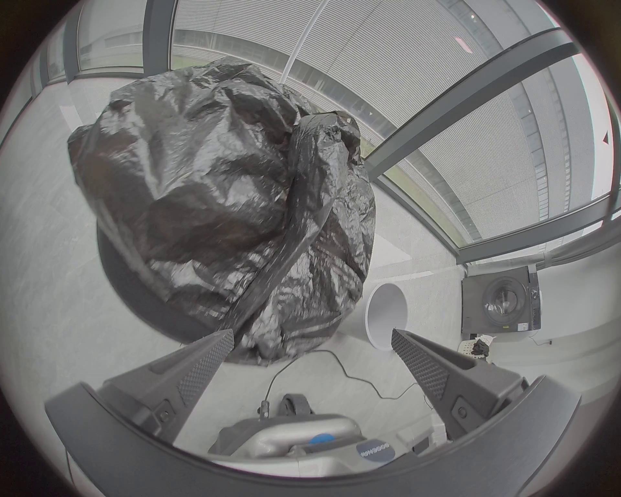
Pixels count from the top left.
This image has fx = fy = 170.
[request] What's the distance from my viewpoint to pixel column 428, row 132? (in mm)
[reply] 533
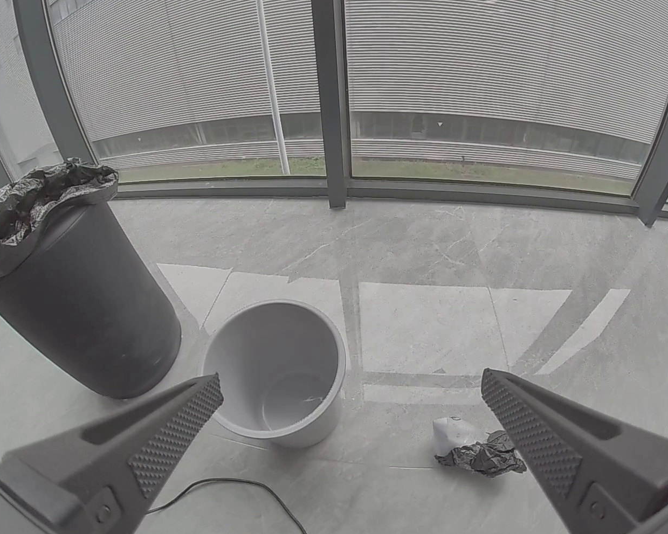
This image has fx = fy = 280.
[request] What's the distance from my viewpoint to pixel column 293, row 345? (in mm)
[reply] 547
